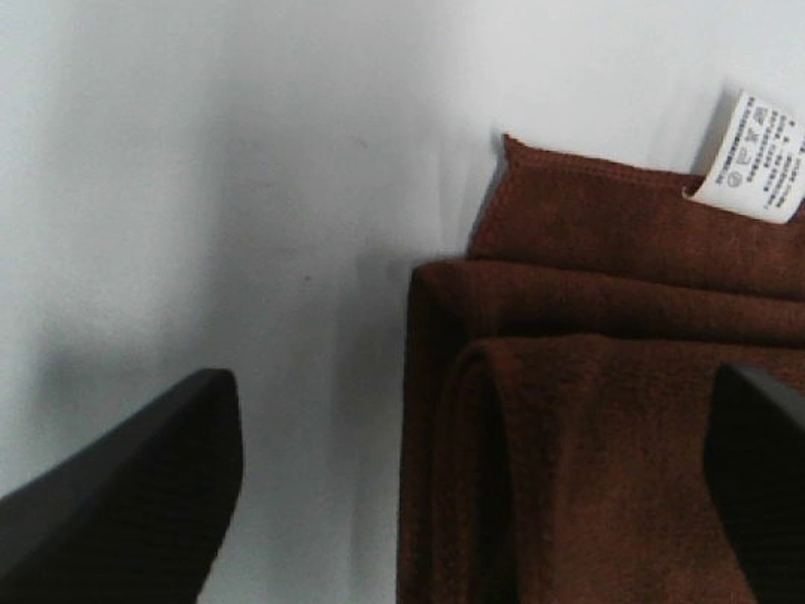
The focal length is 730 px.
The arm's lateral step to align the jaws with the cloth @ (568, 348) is 18 millimetres right.
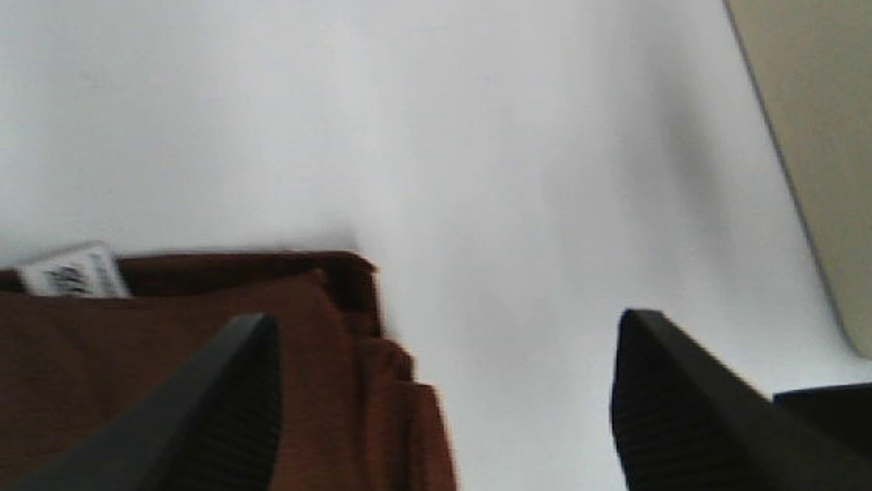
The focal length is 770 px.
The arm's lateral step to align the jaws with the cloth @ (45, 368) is 105 millimetres left.
